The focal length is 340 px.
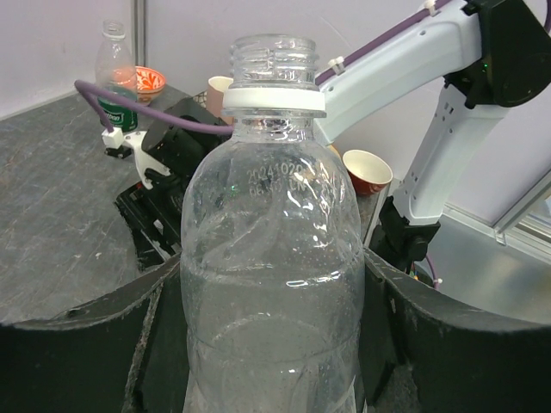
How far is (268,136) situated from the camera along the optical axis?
3.64 inches

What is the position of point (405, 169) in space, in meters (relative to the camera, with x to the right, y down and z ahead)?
(0.306, -0.092, 0.820)

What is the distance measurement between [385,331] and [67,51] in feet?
2.88

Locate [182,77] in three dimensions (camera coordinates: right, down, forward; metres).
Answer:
(-0.266, -0.353, 0.905)

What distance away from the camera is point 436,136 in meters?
0.41

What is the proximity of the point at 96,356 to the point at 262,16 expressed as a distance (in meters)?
0.82

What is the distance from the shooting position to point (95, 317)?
72mm

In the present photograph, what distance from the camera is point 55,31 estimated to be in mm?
676

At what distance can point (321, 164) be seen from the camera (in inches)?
3.79

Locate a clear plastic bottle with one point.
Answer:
(271,284)

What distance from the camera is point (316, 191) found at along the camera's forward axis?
0.299 feet

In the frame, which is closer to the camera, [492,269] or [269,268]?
[269,268]

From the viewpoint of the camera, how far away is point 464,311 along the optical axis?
0.255 ft

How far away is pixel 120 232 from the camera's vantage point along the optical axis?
1.694 ft

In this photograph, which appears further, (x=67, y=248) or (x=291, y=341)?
(x=67, y=248)

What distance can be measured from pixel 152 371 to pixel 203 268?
2.9cm

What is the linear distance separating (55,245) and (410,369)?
0.53 m

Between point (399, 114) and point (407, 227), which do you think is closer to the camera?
point (407, 227)
